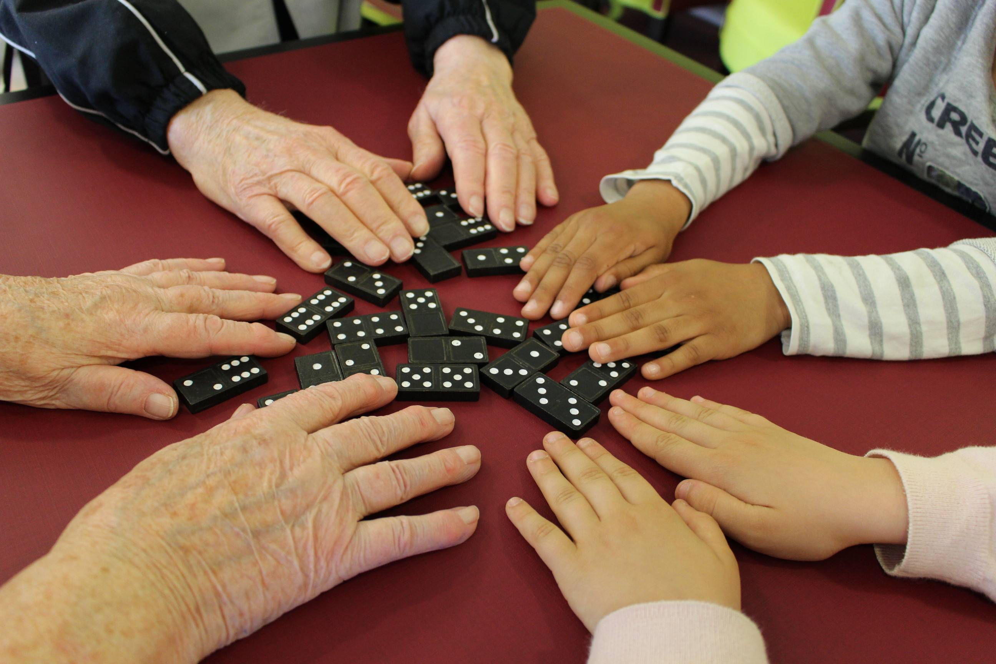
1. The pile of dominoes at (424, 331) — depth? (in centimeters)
46.4 centimeters
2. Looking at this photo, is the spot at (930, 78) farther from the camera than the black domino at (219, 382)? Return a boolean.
True
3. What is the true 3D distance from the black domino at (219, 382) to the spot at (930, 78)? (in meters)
0.517 meters
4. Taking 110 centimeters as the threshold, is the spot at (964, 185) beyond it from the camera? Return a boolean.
False
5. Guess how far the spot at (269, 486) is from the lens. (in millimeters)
346 millimeters
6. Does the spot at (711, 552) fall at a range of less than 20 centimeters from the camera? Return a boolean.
False
